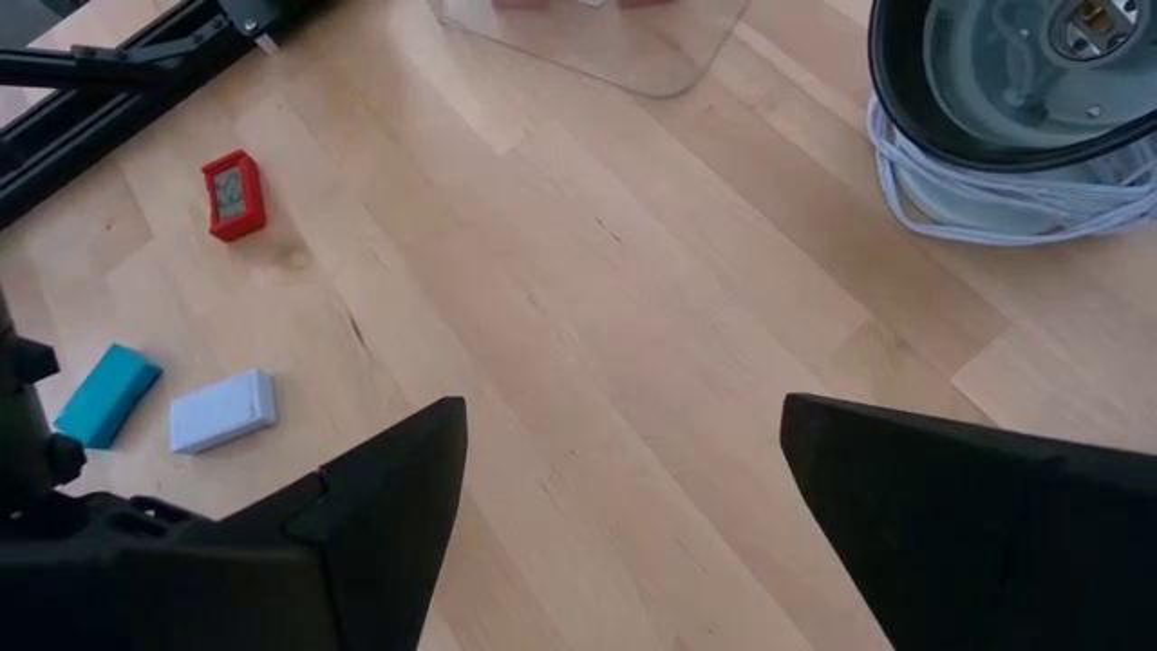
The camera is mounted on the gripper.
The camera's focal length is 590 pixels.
Query: Would the red-framed tag at pixel (230, 172) be too wide for fingers opened to 3 in?
1) Yes 2) No
Result: 2) No
Query: In the image, to move the red-framed tag at pixel (230, 172) to the teal block at pixel (122, 377), is the direction down or up?
1) down 2) up
Result: 1) down
Query: Vertically in the frame, which direction is the white block at pixel (226, 409) from the red-framed tag at pixel (230, 172): down or up?
1) down 2) up
Result: 1) down
